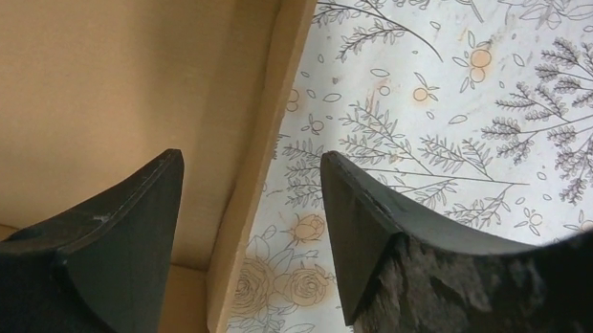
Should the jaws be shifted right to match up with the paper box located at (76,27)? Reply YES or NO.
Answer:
NO
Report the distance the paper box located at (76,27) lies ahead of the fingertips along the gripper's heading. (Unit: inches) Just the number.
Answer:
4.0
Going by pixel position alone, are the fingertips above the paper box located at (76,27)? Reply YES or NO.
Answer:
NO
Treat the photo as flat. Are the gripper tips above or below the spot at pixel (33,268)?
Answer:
above
